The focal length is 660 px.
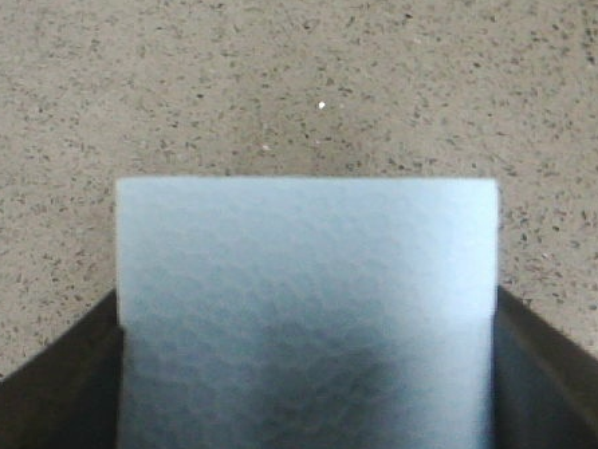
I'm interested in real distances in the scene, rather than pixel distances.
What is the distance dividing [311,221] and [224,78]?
18.1 centimetres

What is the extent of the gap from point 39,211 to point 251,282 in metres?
0.201

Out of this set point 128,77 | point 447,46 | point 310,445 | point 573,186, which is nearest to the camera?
point 310,445

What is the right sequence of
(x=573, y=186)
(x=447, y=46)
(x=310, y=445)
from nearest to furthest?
1. (x=310, y=445)
2. (x=573, y=186)
3. (x=447, y=46)

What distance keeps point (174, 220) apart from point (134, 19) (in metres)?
0.211

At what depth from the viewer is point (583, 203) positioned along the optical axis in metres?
0.226

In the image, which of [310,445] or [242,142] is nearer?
[310,445]

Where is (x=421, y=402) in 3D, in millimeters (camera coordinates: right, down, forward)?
(18, 26, 99)

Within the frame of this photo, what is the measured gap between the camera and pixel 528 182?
232mm

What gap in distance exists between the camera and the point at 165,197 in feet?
0.327

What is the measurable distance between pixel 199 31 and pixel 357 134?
0.084 metres

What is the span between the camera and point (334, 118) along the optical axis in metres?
0.253

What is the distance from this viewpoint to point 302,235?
0.099 m

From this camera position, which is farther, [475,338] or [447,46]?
[447,46]

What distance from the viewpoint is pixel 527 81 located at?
24.0 centimetres

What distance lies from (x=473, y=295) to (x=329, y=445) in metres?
0.031

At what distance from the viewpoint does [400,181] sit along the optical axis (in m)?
0.100

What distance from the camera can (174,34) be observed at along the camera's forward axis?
27.7 centimetres

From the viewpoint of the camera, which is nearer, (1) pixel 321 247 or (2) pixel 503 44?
(1) pixel 321 247

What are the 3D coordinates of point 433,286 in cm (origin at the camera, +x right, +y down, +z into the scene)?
(2.0, 0.9, 10.0)

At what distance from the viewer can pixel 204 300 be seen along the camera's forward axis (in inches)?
3.92

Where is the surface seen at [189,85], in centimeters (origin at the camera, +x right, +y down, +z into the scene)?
(-4.5, -5.8, 27.0)
